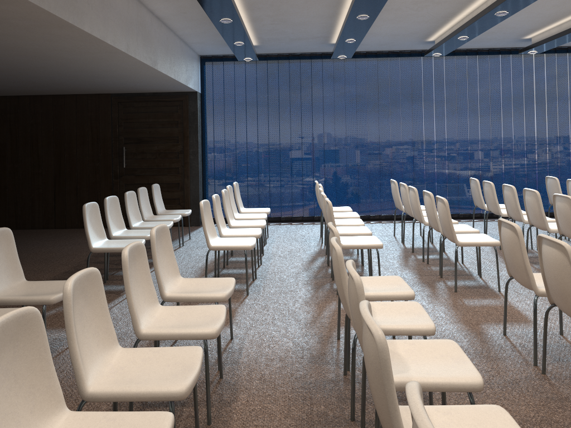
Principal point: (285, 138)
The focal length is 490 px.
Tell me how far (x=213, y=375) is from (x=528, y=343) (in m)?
2.23

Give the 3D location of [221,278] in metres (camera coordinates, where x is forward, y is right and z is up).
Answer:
(3.60, -0.47, -1.04)

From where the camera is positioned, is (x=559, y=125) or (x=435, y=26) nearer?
(x=435, y=26)

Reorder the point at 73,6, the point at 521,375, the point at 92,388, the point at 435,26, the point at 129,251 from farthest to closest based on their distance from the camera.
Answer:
the point at 435,26
the point at 73,6
the point at 521,375
the point at 129,251
the point at 92,388

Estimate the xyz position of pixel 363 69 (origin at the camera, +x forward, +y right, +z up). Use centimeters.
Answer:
(909, 146, 129)

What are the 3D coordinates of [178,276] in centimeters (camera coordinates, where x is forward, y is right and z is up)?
(362, -79, -102)

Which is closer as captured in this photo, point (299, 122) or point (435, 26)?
point (435, 26)

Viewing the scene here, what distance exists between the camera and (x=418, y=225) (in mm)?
8461

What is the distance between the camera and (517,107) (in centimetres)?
900

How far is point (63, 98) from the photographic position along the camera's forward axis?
29.4 ft

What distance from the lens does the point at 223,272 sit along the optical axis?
5.63 m

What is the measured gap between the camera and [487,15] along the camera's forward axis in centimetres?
573

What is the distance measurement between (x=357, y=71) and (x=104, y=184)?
16.7ft

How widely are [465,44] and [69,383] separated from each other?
782 centimetres

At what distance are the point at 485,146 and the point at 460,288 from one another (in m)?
4.83

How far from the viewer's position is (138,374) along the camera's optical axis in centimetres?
215

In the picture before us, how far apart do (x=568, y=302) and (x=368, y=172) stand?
640cm

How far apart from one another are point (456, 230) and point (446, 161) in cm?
391

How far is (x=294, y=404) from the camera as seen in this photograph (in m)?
2.73

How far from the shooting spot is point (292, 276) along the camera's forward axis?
5.38m

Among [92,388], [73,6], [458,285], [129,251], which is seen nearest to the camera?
[92,388]

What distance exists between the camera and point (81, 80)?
7.18m

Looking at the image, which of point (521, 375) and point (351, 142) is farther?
point (351, 142)
